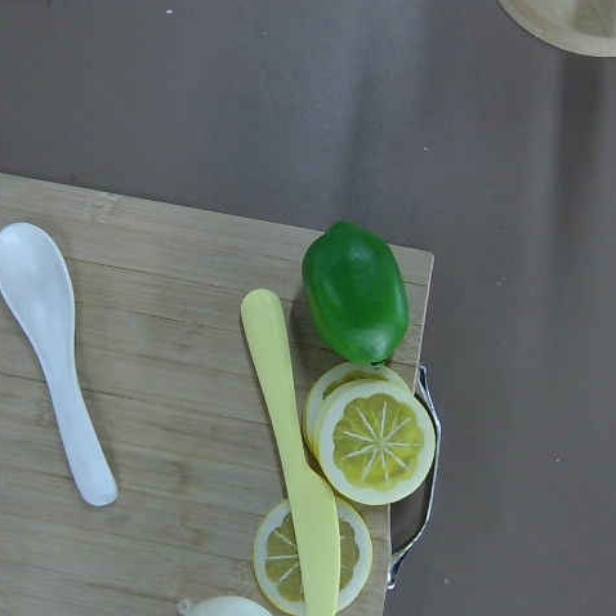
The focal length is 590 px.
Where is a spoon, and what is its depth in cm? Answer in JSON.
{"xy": [30, 268], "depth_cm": 31.2}
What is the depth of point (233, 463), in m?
0.309
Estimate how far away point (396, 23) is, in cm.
37.5
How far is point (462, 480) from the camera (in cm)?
32.1
